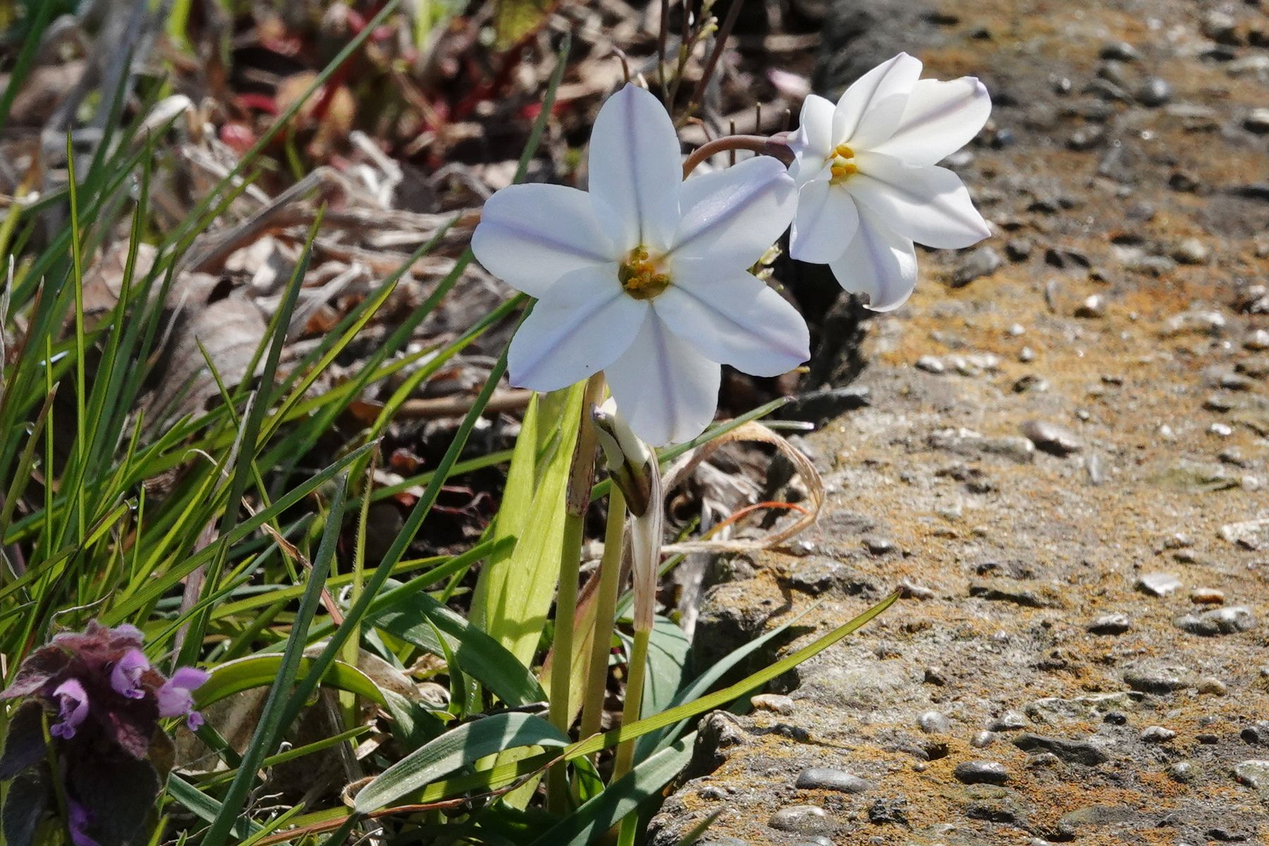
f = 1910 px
In this picture, how far from the camera is the white star-shaped flower seen at column 645, row 273?
a: 55.7 centimeters
b: 37.6 centimeters
c: 17.2 centimeters
d: 25.4 centimeters
-> d
distance from camera to the green flower stem seen at column 570, row 586?
a: 28.2 centimeters
b: 14.3 centimeters
-> a
What is the distance between the camera and the narrow green leaf seen at column 456, row 756?
a: 43.0 centimeters
b: 27.0 centimeters
-> b
